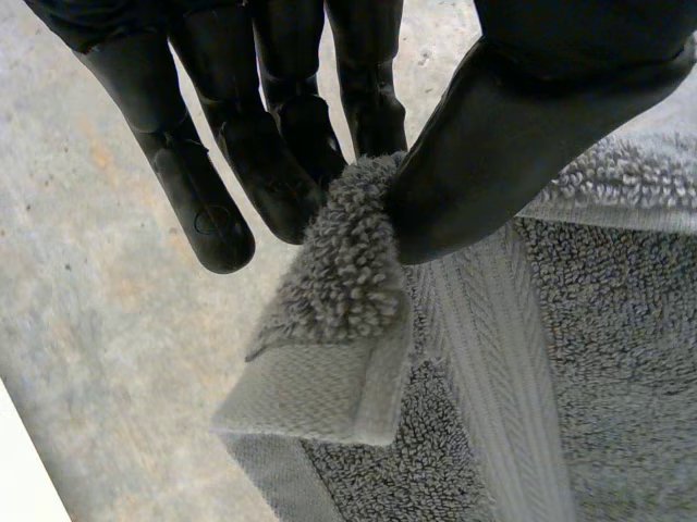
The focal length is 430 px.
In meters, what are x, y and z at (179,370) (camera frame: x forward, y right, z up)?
(0.593, -0.237, -0.147)

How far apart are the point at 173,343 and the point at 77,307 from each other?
133 millimetres

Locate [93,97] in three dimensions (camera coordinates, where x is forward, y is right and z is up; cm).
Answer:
(59.1, -35.8, 23.4)

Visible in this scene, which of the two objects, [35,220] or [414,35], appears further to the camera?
[414,35]

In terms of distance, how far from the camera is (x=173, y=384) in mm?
590

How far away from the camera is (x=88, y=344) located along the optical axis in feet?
1.867

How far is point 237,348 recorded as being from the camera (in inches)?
24.17

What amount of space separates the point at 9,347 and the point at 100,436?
16.5 centimetres

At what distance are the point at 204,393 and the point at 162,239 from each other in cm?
22.4

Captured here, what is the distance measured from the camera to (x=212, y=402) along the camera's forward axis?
23.67 inches

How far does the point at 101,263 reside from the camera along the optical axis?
1.900ft

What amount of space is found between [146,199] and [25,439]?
0.344m

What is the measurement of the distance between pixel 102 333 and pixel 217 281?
164 millimetres

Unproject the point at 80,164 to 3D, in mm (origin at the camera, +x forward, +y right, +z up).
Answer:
(581, -370, 137)

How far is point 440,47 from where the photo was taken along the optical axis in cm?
72.5

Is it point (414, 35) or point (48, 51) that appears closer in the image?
point (48, 51)

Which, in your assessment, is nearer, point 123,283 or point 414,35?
point 123,283

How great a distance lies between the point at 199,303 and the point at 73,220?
202 mm

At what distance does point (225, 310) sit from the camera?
2.010 feet

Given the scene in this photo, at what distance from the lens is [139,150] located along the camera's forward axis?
1.972ft

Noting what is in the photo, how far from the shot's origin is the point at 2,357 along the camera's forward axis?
0.546 m
